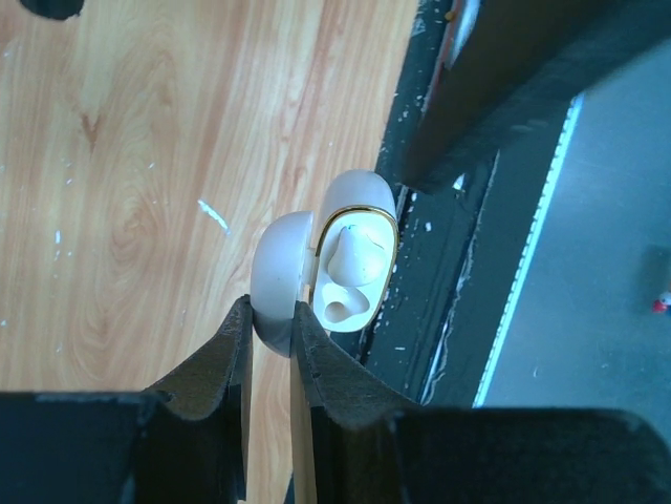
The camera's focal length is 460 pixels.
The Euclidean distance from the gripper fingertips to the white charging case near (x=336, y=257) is 3 centimetres.
